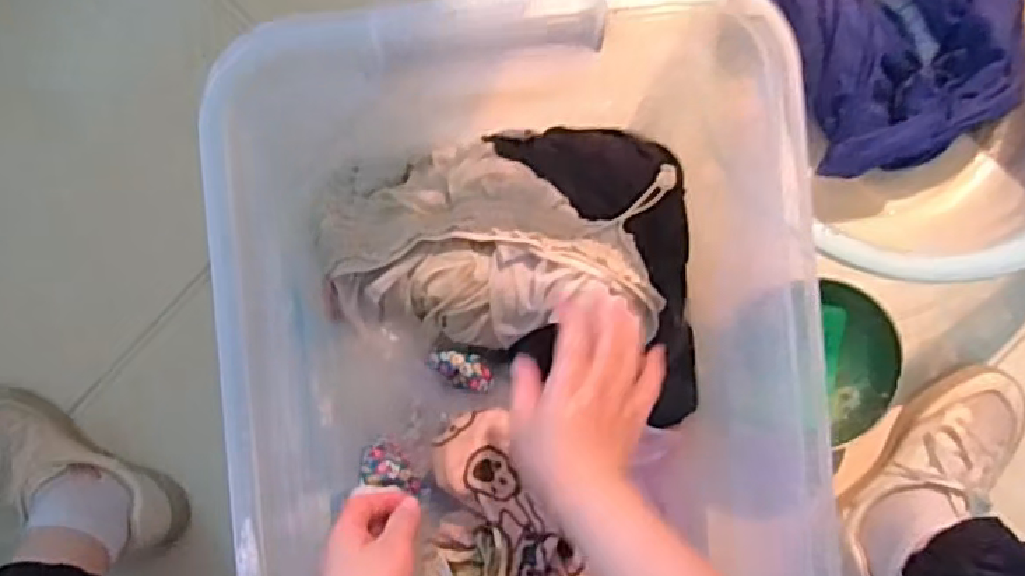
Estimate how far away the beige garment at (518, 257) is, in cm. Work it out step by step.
Opposite edges: (316, 239), (647, 270)
Real span ≈ 25.6 cm
Apparent span = √((647 − 316)² + (270 − 239)²) = 332 px
Focal length ≈ 810 px
Depth = focal length × real span / apparent span = 810 × 25.6 / 332 = 62.5 cm
